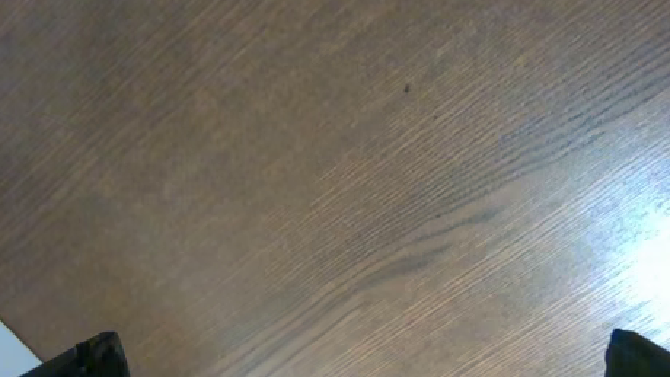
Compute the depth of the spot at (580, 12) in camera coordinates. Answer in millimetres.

I'd say 255 mm.

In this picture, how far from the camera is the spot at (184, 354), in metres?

0.323 m or so.

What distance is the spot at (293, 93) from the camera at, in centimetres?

About 28.3 cm from the camera.

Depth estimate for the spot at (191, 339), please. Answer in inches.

12.6 in, roughly.

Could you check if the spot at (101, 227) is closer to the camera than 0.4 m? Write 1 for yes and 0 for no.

1

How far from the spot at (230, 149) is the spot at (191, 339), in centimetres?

Around 13.3 cm.

